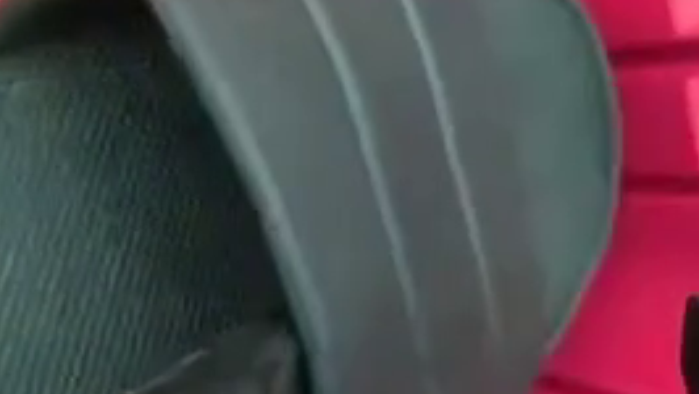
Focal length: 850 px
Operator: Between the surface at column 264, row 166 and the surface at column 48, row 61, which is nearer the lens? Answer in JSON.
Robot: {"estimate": "surface at column 264, row 166"}
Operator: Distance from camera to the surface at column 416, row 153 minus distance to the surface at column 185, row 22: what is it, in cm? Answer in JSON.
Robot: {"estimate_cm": 2.2}
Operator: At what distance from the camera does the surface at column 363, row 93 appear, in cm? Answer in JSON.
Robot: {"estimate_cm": 11.3}
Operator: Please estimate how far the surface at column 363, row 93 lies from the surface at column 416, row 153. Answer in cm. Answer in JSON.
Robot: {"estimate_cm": 1.2}
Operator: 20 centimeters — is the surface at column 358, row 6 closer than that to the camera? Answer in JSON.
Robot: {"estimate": true}
